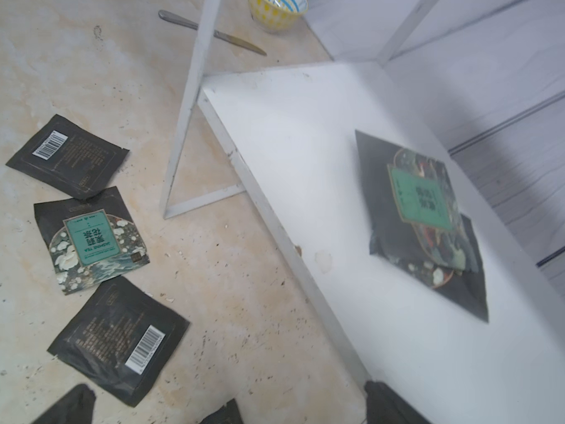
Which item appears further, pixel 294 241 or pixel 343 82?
pixel 343 82

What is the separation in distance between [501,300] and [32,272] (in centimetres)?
34.7

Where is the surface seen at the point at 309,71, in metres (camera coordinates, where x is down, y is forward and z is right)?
(-0.099, 0.227, 0.018)

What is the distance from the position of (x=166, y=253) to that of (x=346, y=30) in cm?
55.8

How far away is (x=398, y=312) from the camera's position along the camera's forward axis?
15.6cm

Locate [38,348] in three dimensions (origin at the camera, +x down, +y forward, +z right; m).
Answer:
(0.100, 0.184, -0.191)

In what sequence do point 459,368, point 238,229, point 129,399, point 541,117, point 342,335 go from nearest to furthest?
point 342,335, point 459,368, point 129,399, point 238,229, point 541,117

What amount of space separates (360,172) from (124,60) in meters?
0.35

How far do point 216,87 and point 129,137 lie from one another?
194mm

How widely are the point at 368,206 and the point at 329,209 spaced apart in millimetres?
28

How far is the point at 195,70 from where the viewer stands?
0.529ft

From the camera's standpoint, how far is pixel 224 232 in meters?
0.31

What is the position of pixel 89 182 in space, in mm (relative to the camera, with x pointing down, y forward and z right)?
(-28, 258, -198)

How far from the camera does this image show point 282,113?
0.19 m

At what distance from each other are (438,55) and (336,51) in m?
0.19

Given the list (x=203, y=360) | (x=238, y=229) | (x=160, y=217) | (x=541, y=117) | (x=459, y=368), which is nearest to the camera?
(x=459, y=368)

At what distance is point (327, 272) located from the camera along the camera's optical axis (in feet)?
0.48

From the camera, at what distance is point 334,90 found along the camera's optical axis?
0.23 metres

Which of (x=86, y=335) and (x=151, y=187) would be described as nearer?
(x=86, y=335)

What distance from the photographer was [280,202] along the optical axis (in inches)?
5.98

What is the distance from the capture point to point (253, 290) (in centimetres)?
29.9

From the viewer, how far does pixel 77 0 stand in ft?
1.19

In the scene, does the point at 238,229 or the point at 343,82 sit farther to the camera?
the point at 238,229
